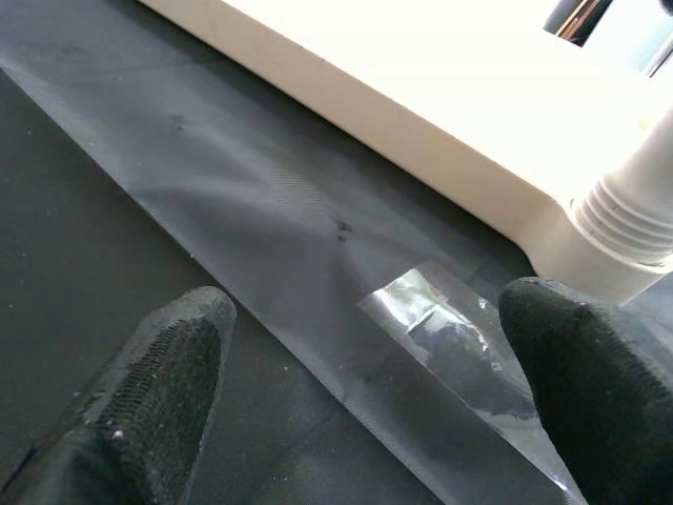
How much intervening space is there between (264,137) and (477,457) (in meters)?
0.21

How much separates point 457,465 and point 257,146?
0.643 ft

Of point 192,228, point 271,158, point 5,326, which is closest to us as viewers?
point 5,326

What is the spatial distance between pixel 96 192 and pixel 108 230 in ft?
0.09

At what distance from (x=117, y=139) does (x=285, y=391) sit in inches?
6.65

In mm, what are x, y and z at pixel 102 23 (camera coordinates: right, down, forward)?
(-182, -174, 321)

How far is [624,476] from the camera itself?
0.06 metres

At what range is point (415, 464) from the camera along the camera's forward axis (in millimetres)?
142

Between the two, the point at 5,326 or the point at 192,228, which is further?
the point at 192,228

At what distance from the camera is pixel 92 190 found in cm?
19.6

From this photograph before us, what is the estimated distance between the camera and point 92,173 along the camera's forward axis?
0.20 m

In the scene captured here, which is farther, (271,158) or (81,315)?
(271,158)

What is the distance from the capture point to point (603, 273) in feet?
0.65

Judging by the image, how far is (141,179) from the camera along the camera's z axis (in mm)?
209

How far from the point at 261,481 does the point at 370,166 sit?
0.621ft

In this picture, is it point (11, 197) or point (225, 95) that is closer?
point (11, 197)

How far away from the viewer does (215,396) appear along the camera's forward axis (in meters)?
0.09

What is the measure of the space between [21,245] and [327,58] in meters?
0.19

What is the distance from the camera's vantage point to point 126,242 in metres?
0.18

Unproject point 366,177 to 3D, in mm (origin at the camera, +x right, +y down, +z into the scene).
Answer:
(15, -46, 259)

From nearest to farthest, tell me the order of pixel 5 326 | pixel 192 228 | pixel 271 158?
pixel 5 326 < pixel 192 228 < pixel 271 158

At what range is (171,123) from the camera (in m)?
0.25

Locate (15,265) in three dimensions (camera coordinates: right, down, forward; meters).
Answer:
(-0.125, 0.005, 0.161)
